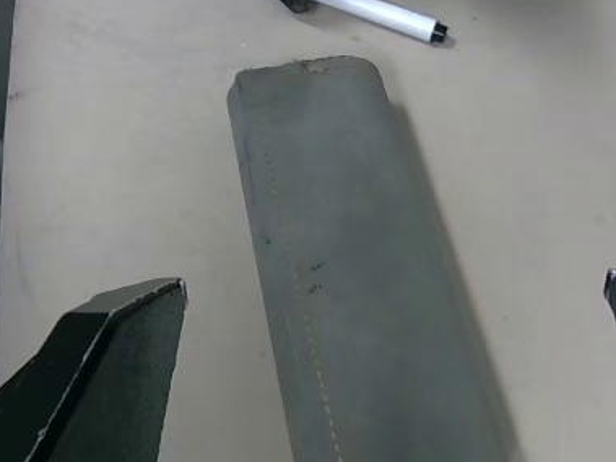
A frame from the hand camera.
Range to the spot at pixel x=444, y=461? 7.2in.
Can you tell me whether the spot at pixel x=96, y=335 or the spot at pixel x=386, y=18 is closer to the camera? The spot at pixel x=96, y=335.
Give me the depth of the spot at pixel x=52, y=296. 8.6in.
